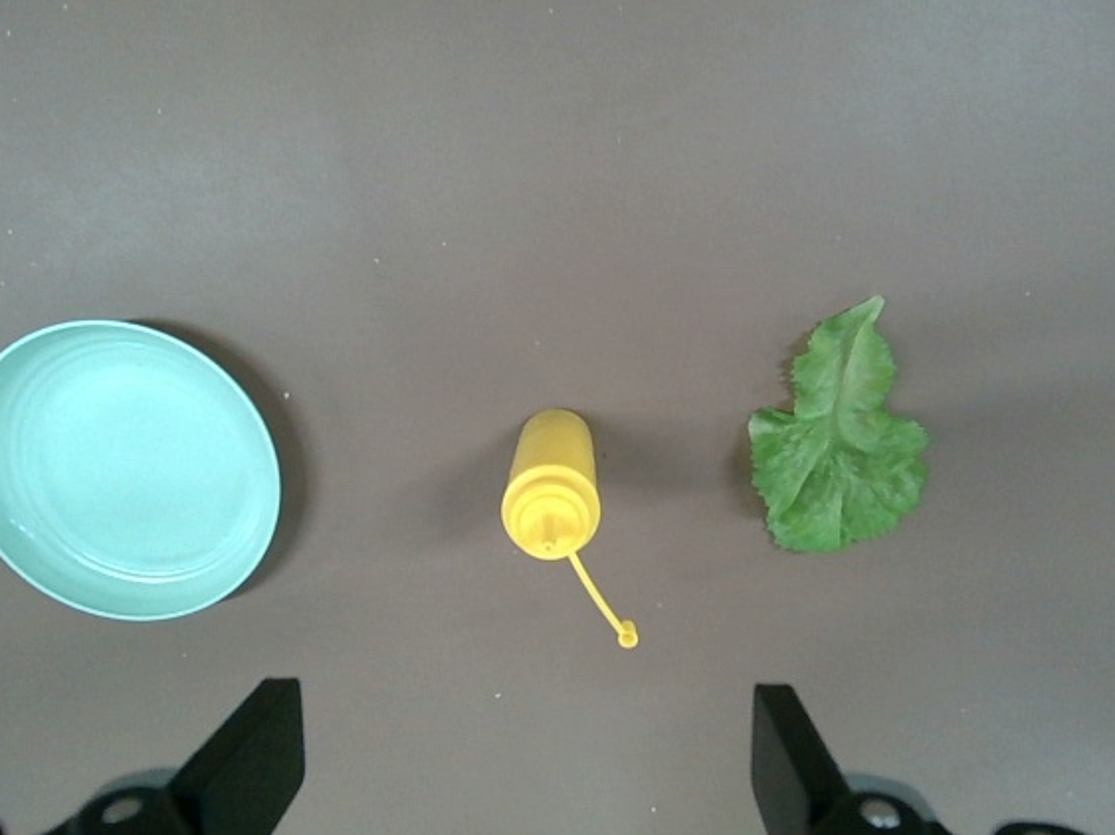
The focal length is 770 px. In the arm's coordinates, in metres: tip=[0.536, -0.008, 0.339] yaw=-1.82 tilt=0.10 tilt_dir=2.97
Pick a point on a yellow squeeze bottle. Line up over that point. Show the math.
Yellow squeeze bottle: at (551, 509)
Where the gripper would land: (558, 403)
Error right in the picture ≈ -0.002 m
Error up in the picture ≈ -0.021 m
Picture right, in the arm's axes = (cos(yaw), sin(yaw)) = (cos(-1.82), sin(-1.82)) = (-0.247, -0.969)
Picture up, in the arm's axes = (-sin(yaw), cos(yaw)) = (0.969, -0.247)
Move = error right · picture right + error up · picture up = -0.002 · (-0.247, -0.969) + (-0.021) · (0.969, -0.247) = (-0.020, 0.007) m
Goal = tip + move = (0.536, -0.008) + (-0.020, 0.007) = (0.516, -0.001) m
Distance to move = √((-0.020)² + 0.007²) = 0.021 m
Lined up before moving (within 0.02 m)? 0.021 ≥ 0.02, so no
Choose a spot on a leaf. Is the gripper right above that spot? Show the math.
Leaf: at (838, 467)
Where the gripper would land: (558, 403)
Error right in the picture ≈ 0.182 m
Error up in the picture ≈ -0.045 m
Picture right, in the arm's axes = (cos(yaw), sin(yaw)) = (cos(-1.82), sin(-1.82)) = (-0.247, -0.969)
Picture up, in the arm's axes = (-sin(yaw), cos(yaw)) = (0.969, -0.247)
Move = error right · picture right + error up · picture up = 0.182 · (-0.247, -0.969) + (-0.045) · (0.969, -0.247) = (-0.089, -0.165) m
Goal = tip + move = (0.536, -0.008) + (-0.089, -0.165) = (0.447, -0.173) m
Distance to move = √((-0.089)² + (-0.165)²) = 0.187 m
Lined up (within 0.02 m)? 0.187 ≥ 0.02, so no
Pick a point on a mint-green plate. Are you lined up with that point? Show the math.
Mint-green plate: at (119, 473)
Where the gripper would land: (558, 403)
Error right in the picture ≈ -0.287 m
Error up in the picture ≈ -0.042 m
Picture right, in the arm's axes = (cos(yaw), sin(yaw)) = (cos(-1.82), sin(-1.82)) = (-0.247, -0.969)
Picture up, in the arm's axes = (-sin(yaw), cos(yaw)) = (0.969, -0.247)
Move = error right · picture right + error up · picture up = -0.287 · (-0.247, -0.969) + (-0.042) · (0.969, -0.247) = (0.030, 0.288) m
Goal = tip + move = (0.536, -0.008) + (0.030, 0.288) = (0.566, 0.280) m
Distance to move = √(0.030² + 0.288²) = 0.290 m
Lined up (within 0.02 m)? 0.290 ≥ 0.02, so no
